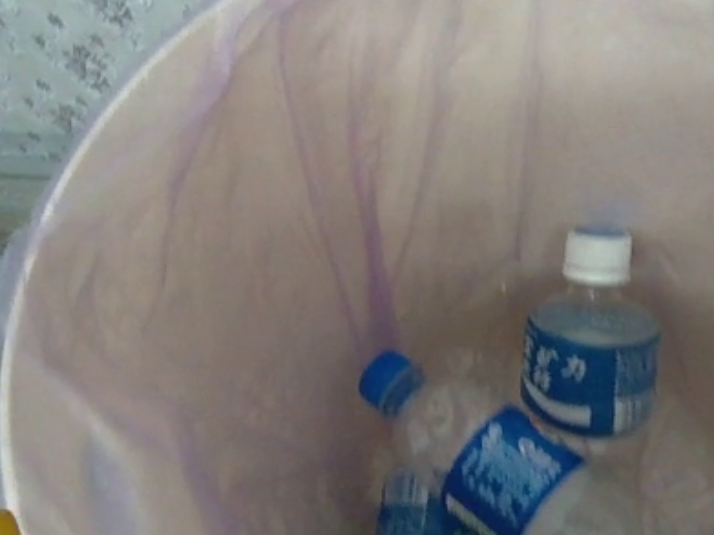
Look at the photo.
Looking through the camera, the white-capped bottle at (588,353) is about 12.5 inches away.
From the lens, the blue-capped bottle at (484,492) is about 11.8 inches away.
The depth of the bin at (203,198) is 9.6 inches.
The distance between the lens and pixel (667,272) is 13.2 inches.
The picture puts pixel (367,68) at a depth of 10.7 inches.
The distance from the camera to pixel (327,88) is 10.5 inches.
Seen from the camera, pixel (625,351) lies at a depth of 12.5 inches.
